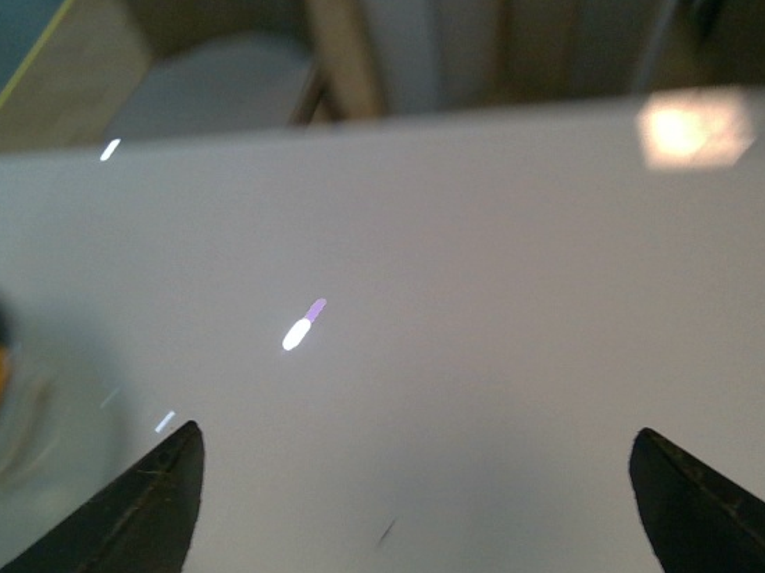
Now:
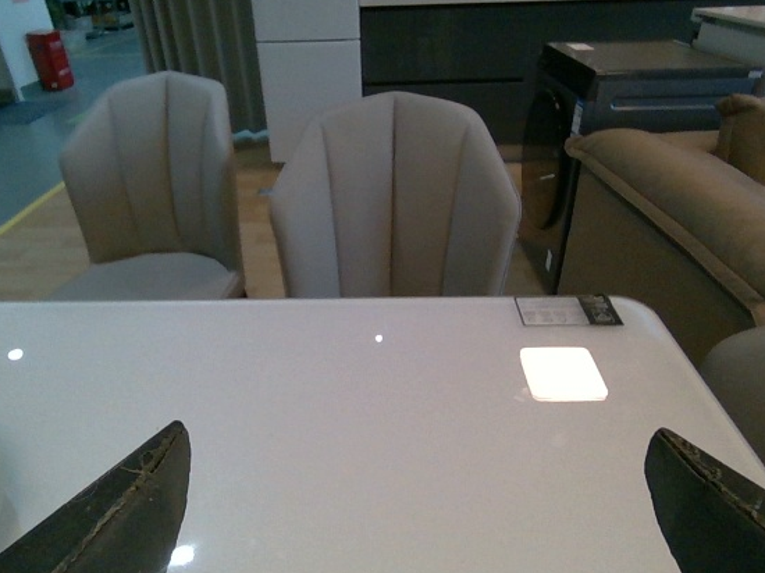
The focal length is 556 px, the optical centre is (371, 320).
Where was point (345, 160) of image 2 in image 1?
out of view
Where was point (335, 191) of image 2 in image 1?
out of view
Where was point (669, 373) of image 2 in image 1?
out of view
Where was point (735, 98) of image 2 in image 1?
out of view
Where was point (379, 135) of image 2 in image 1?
out of view
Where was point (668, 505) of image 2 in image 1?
on the gripper
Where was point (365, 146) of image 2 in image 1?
out of view
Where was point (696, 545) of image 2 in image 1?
on the gripper
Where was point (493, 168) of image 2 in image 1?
out of view
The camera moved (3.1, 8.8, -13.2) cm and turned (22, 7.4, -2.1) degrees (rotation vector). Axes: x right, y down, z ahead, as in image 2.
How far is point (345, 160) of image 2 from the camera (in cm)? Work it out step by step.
In image 1: out of view, so can't triangulate
Depth ≈ 101.4 cm
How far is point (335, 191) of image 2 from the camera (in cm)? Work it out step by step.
In image 1: out of view, so can't triangulate
Depth ≈ 102.6 cm
